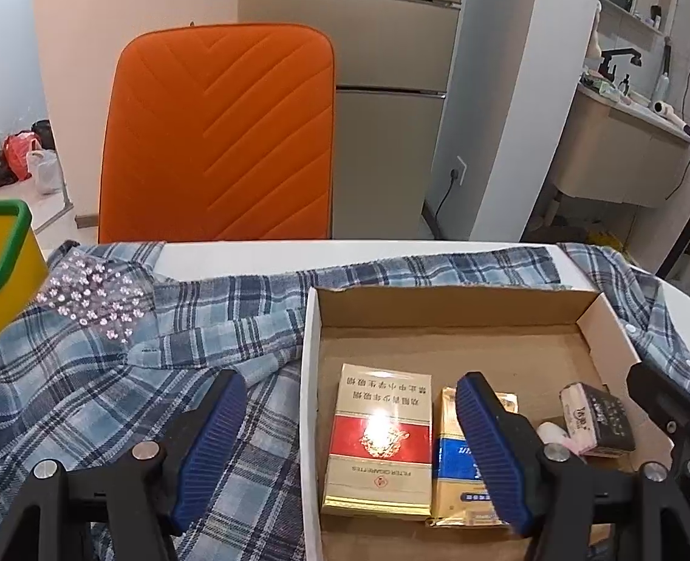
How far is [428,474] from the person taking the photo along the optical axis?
0.173 metres

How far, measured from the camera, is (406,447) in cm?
18.3

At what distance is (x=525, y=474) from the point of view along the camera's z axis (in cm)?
6.6

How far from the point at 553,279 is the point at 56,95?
5.610ft

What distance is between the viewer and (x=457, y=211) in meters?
1.372

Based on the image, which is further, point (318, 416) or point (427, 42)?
point (427, 42)

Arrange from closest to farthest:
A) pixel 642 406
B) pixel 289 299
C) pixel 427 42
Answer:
pixel 642 406 → pixel 289 299 → pixel 427 42

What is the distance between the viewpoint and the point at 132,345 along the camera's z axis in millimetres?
233

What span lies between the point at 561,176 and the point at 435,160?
0.549m

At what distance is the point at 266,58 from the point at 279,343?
353 mm

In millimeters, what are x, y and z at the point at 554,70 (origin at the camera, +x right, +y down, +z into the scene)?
(627, -626, 858)

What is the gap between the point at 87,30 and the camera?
892 millimetres

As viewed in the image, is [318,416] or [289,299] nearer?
[318,416]

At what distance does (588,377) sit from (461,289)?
0.441 feet

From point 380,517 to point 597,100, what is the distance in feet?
4.289

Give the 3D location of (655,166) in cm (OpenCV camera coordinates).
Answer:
(129.4, -47.5, 110.2)

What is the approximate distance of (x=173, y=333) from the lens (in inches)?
9.73

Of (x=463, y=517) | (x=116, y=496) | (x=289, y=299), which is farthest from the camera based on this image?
(x=289, y=299)

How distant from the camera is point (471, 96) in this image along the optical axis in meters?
1.154

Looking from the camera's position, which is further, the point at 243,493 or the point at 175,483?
the point at 243,493

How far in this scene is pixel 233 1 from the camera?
0.965 m

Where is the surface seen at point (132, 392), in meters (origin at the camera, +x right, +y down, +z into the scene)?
(-0.136, 0.072, 0.203)

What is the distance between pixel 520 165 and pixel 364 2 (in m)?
0.729
